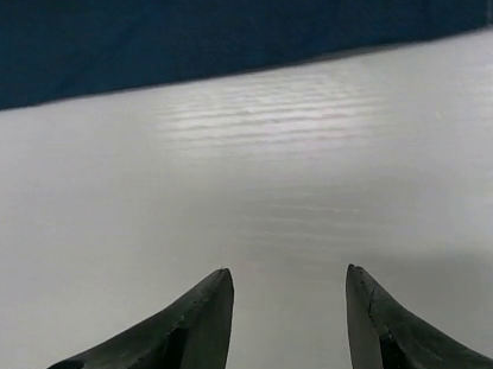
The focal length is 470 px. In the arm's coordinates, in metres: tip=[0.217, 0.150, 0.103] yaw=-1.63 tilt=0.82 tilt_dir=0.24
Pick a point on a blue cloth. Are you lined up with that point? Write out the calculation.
Blue cloth: at (138, 8)
Where the gripper would land if lowered vertically: (348, 242)
Offset right in the picture ≈ -0.110 m
Offset up in the picture ≈ 0.122 m
Picture right, in the arm's axes = (cos(yaw), sin(yaw)) = (cos(-1.63), sin(-1.63)) = (-0.059, -0.998)
Picture up, in the arm's axes = (-sin(yaw), cos(yaw)) = (0.998, -0.059)
Move = offset right · picture right + offset up · picture up = -0.110 · (-0.059, -0.998) + 0.122 · (0.998, -0.059) = (0.128, 0.103) m
Target = tip + move = (0.217, 0.150) + (0.128, 0.103) = (0.345, 0.253) m
Length of the move = √(0.128² + 0.103²) = 0.164 m
Lined up (within 0.02 m)? 0.164 ≥ 0.02, so no
